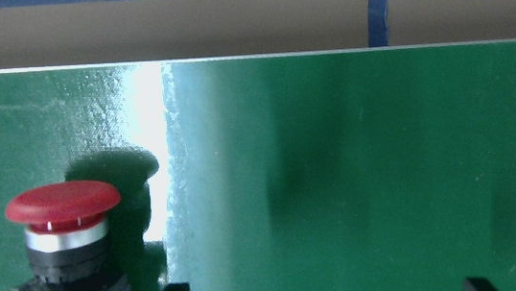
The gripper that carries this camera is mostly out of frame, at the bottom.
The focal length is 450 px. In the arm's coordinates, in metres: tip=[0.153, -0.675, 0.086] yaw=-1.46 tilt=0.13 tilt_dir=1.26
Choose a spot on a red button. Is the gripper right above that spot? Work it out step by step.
Red button: at (70, 206)
Going straight down, the gripper lands at: (325, 271)
Error right in the picture ≈ -0.093 m
Error up in the picture ≈ 0.030 m
Picture right, in the arm's axes = (cos(yaw), sin(yaw)) = (cos(-1.46), sin(-1.46)) = (0.111, -0.994)
Picture up, in the arm's axes = (-sin(yaw), cos(yaw)) = (0.994, 0.111)
Move = error right × picture right + error up × picture up = -0.093 × (0.111, -0.994) + 0.030 × (0.994, 0.111) = (0.019, 0.096) m
Target = tip + move = (0.153, -0.675) + (0.019, 0.096) = (0.172, -0.579) m
Distance to move = √(0.019² + 0.096²) = 0.098 m
Lined up (within 0.02 m)? 0.098 ≥ 0.02, so no
